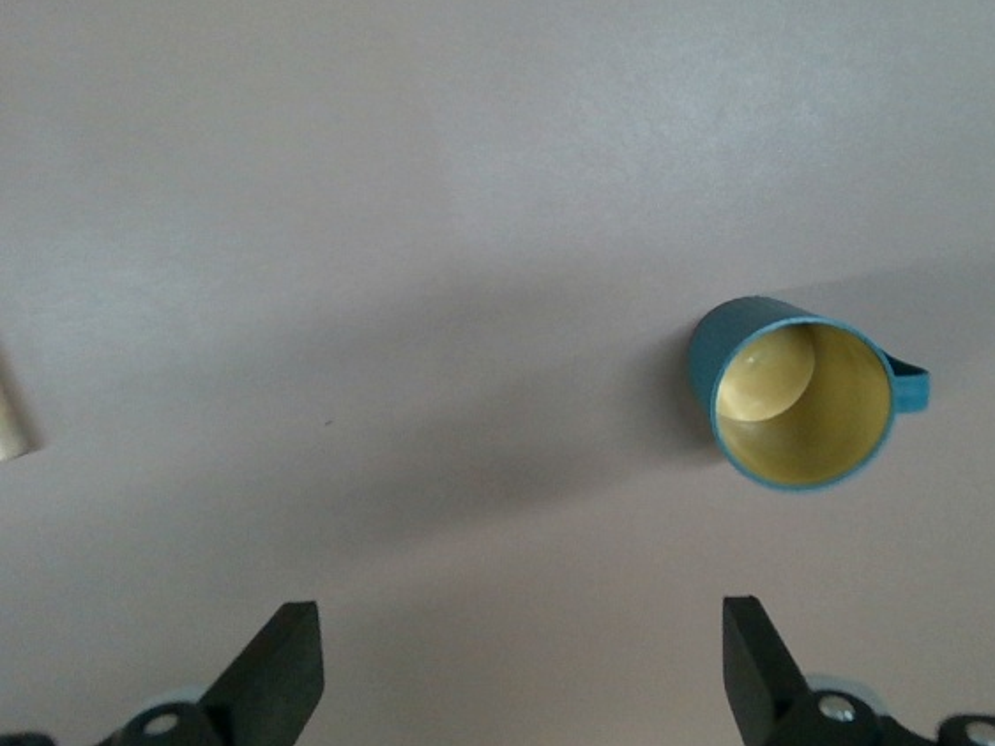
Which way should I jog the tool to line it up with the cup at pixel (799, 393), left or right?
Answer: Right.
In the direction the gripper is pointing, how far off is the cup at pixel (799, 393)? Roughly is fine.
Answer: Approximately 9in.
